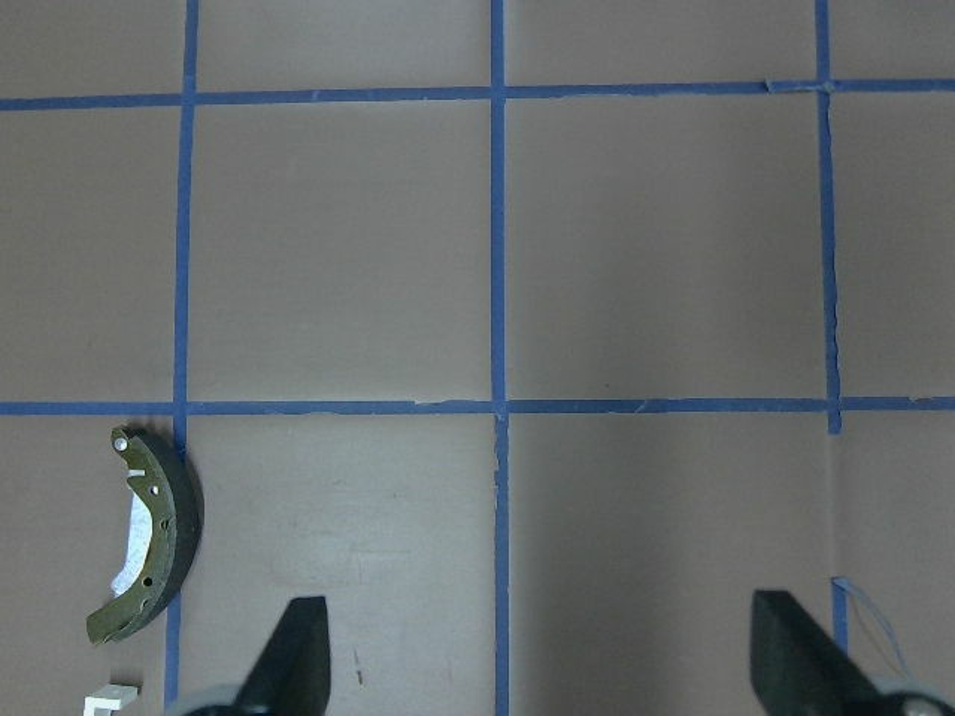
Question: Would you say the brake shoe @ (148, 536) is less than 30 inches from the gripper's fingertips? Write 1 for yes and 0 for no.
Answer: 1

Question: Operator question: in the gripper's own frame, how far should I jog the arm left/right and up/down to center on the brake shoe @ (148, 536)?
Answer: 10.0 inches left; 4.2 inches down

